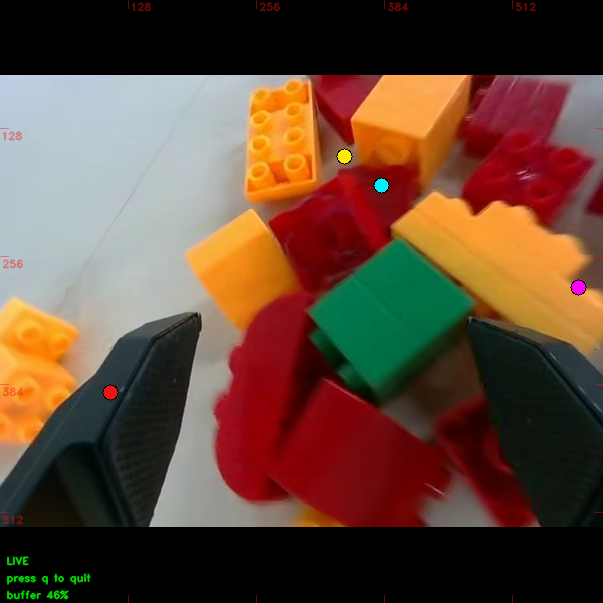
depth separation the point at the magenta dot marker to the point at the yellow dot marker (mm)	72
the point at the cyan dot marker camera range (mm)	142
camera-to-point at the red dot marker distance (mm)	63
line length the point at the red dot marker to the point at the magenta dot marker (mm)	112
